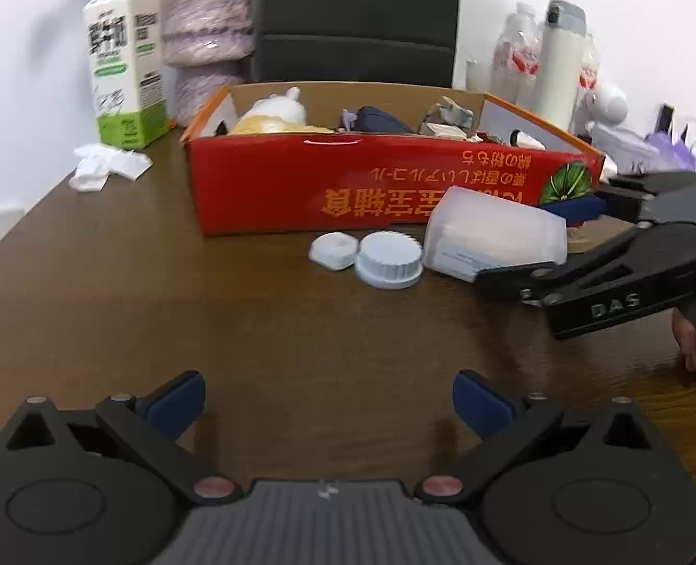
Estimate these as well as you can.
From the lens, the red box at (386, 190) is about twenty-six centimetres away.
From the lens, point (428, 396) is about seventeen centimetres away.
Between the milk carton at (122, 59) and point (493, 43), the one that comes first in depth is the milk carton at (122, 59).
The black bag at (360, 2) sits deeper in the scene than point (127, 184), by seven centimetres.
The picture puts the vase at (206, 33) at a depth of thirty-nine centimetres.
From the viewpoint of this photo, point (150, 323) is nineteen centimetres away.
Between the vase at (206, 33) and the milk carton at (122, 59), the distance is eleven centimetres.
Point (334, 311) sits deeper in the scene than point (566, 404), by five centimetres.
